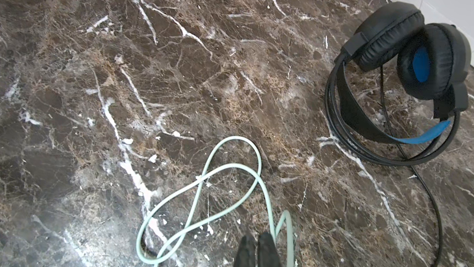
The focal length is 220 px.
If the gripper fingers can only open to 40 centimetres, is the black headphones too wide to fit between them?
no
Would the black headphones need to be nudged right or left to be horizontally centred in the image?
left
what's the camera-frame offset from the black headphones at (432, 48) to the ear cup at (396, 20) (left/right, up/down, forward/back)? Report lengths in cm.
5.3 left, then 3.2 up, then 0.7 back
